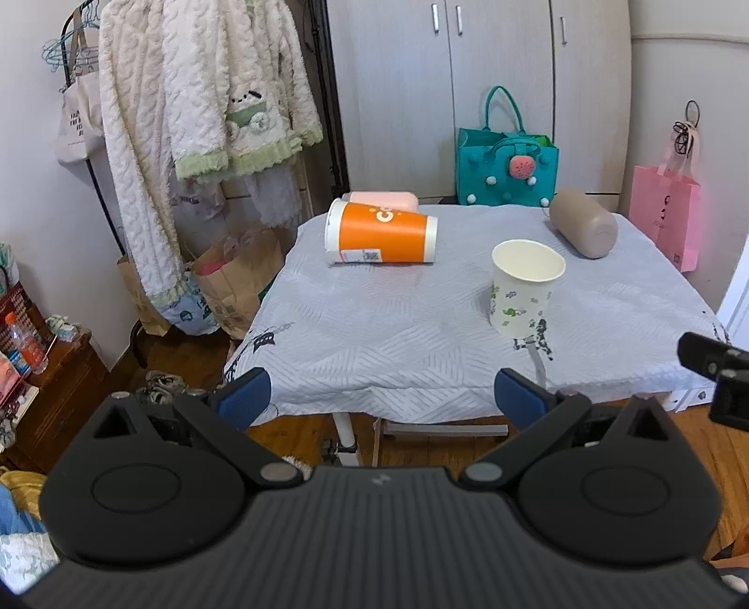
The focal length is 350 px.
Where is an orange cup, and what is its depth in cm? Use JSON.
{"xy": [382, 232], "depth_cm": 42.3}
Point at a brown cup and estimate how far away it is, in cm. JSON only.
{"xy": [583, 228], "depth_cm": 41.4}
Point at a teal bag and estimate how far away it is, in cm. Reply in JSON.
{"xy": [508, 164], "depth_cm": 86.3}
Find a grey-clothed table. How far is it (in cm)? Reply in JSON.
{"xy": [375, 337], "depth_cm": 34.6}
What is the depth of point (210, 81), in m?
0.54
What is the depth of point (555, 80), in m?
0.88
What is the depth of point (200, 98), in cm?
53.7
